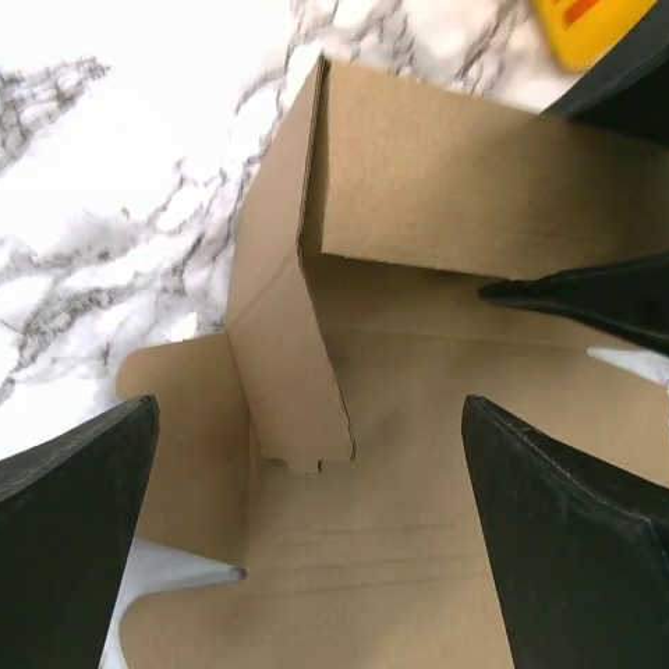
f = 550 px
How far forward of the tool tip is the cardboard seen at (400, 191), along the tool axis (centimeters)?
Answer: 4.0 centimeters forward.
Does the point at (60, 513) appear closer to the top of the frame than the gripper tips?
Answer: No.
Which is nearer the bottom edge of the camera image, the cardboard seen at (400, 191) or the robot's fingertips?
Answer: The robot's fingertips are nearer the bottom of the camera image than the cardboard seen at (400, 191).
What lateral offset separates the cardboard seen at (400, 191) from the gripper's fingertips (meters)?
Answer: About 0.025 meters to the right, I think.
